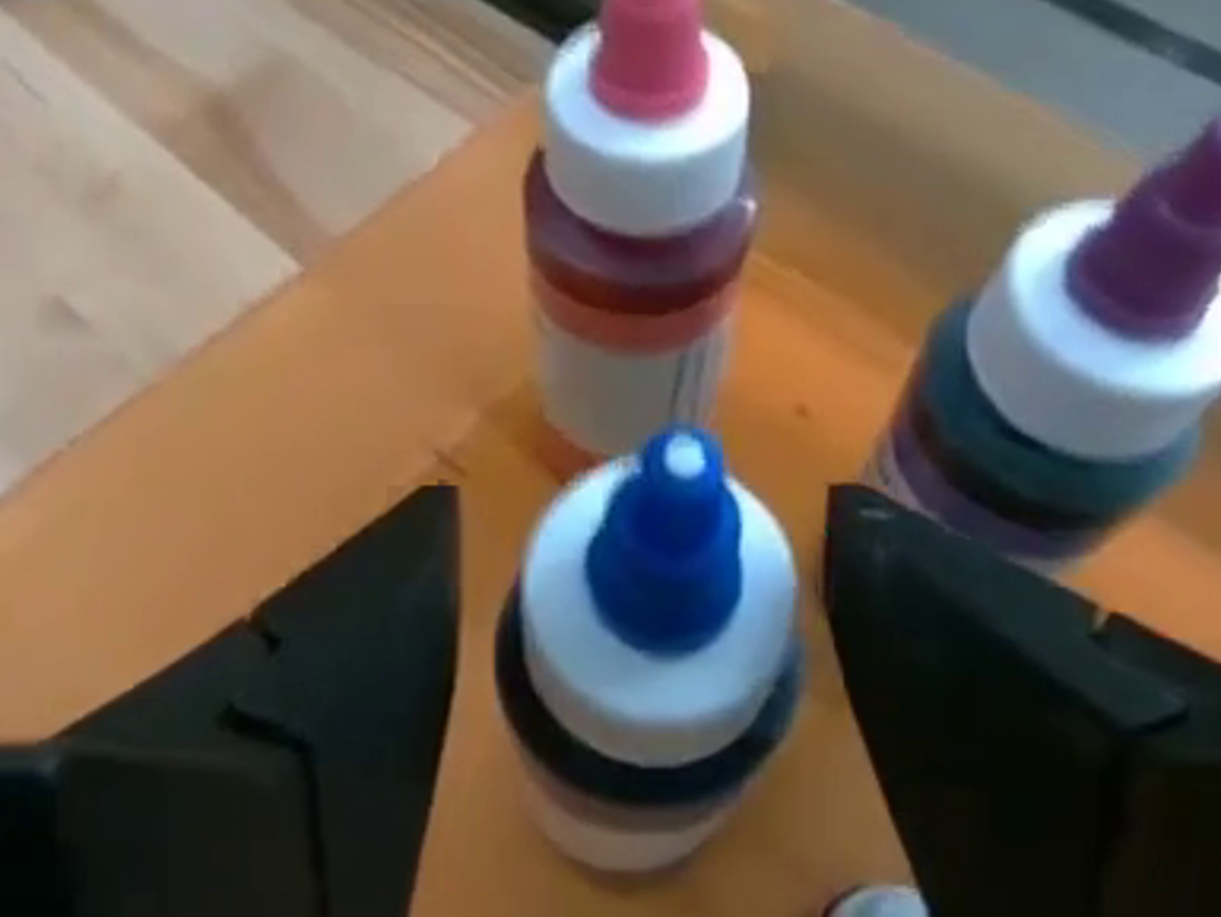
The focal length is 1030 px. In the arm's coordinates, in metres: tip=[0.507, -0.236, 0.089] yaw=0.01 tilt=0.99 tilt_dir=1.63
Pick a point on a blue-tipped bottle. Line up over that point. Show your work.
Blue-tipped bottle: at (658, 607)
Going straight down, the gripper lands at: (653, 520)
Gap right in the image: about 0.000 m
Gap up in the image: about -0.012 m
Image right, in the arm's axes = (cos(yaw), sin(yaw)) = (cos(0.01), sin(0.01)) = (1.000, 0.010)
Image up, in the arm's axes = (-sin(yaw), cos(yaw)) = (-0.010, 1.000)
Move = gap right * image right + gap up * image up = 0.000 * (1.000, 0.010) + (-0.012) * (-0.010, 1.000) = (0.000, -0.012) m
Goal = tip + move = (0.507, -0.236) + (0.000, -0.012) = (0.507, -0.248) m
Length of the move = sqrt(0.000^2 + (-0.012)^2) = 0.012 m
Lined up before moving (within 0.02 m)? 0.012 < 0.02, so yes
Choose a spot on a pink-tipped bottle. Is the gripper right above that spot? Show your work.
Pink-tipped bottle: at (642, 188)
Going straight down, the gripper lands at: (653, 520)
Gap right in the image: about 0.000 m
Gap up in the image: about 0.044 m
Image right, in the arm's axes = (cos(yaw), sin(yaw)) = (cos(0.01), sin(0.01)) = (1.000, 0.010)
Image up, in the arm's axes = (-sin(yaw), cos(yaw)) = (-0.010, 1.000)
Move = gap right * image right + gap up * image up = 0.000 * (1.000, 0.010) + 0.044 * (-0.010, 1.000) = (0.000, 0.044) m
Goal = tip + move = (0.507, -0.236) + (0.000, 0.044) = (0.507, -0.192) m
Length of the move = sqrt(0.000^2 + 0.044^2) = 0.044 m
Lined up (within 0.02 m)? 0.044 >= 0.02, so no
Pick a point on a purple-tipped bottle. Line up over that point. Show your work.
Purple-tipped bottle: at (1098, 379)
Going straight down, the gripper lands at: (653, 520)
Gap right in the image: about 0.049 m
Gap up in the image: about 0.015 m
Image right, in the arm's axes = (cos(yaw), sin(yaw)) = (cos(0.01), sin(0.01)) = (1.000, 0.010)
Image up, in the arm's axes = (-sin(yaw), cos(yaw)) = (-0.010, 1.000)
Move = gap right * image right + gap up * image up = 0.049 * (1.000, 0.010) + 0.015 * (-0.010, 1.000) = (0.049, 0.015) m
Goal = tip + move = (0.507, -0.236) + (0.049, 0.015) = (0.556, -0.221) m
Length of the move = sqrt(0.049^2 + 0.015^2) = 0.051 m
Lined up before moving (within 0.02 m)? 0.051 >= 0.02, so no
